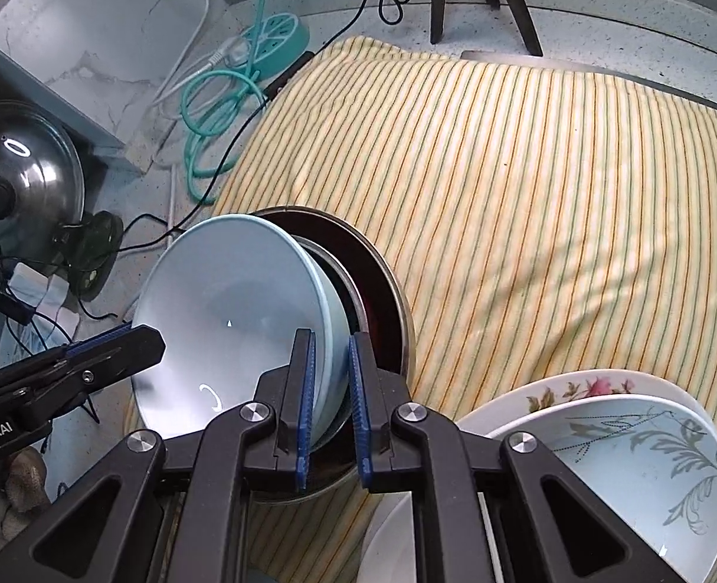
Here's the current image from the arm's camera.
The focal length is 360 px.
Prompt: Less than 20 cm between the lens and point (305, 278)?
Response: yep

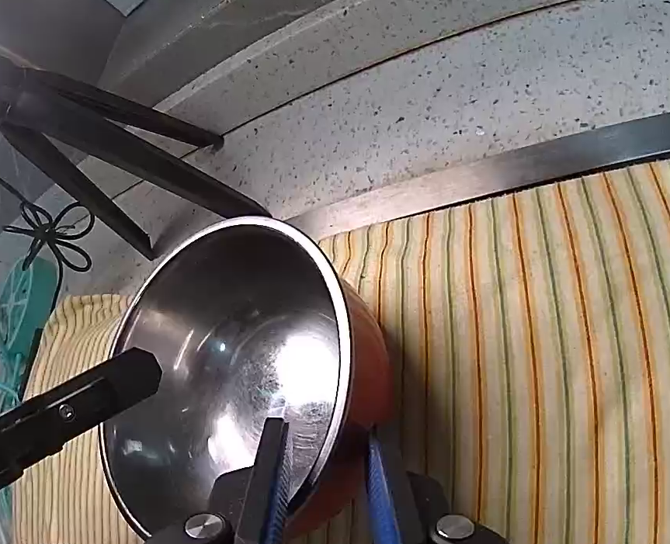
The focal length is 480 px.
Prompt: Less than 6 cm between the lens and point (383, 389)?
Response: nope

